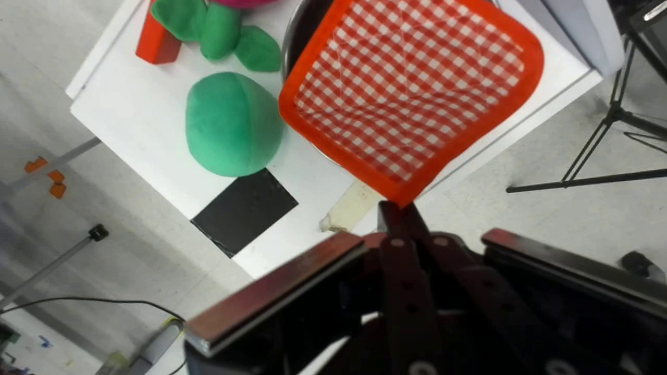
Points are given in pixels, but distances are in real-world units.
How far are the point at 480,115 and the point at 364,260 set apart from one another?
0.076 m

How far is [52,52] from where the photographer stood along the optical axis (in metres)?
1.175

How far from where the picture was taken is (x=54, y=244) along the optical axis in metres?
1.507

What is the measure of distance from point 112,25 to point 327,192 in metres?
0.198

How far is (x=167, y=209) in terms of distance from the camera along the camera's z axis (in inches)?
52.71

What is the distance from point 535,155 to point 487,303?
1.225 meters

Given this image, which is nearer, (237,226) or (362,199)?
(362,199)

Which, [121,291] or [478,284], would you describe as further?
[121,291]

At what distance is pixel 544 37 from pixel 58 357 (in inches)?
80.99

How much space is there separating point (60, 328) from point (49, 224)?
0.533 m

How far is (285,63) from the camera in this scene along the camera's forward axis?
20.8 centimetres

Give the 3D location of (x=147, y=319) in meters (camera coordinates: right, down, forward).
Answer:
(-0.767, 0.545, 1.581)

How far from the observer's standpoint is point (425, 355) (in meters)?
0.072

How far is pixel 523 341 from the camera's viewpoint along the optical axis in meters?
0.076

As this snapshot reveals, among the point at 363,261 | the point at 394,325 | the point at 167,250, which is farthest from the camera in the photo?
the point at 167,250

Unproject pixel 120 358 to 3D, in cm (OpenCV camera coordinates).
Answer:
(-92.0, 74.0, 165.5)

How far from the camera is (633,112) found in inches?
42.55

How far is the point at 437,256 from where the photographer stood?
0.395ft

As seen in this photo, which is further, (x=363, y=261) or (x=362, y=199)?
(x=362, y=199)

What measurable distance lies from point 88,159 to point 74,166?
0.069m

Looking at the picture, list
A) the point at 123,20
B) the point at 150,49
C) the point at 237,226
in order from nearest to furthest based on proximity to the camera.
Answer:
1. the point at 150,49
2. the point at 123,20
3. the point at 237,226

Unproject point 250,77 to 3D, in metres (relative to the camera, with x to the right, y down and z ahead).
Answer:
(-0.059, -0.080, 0.277)

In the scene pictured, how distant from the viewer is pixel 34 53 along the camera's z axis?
1.186 m
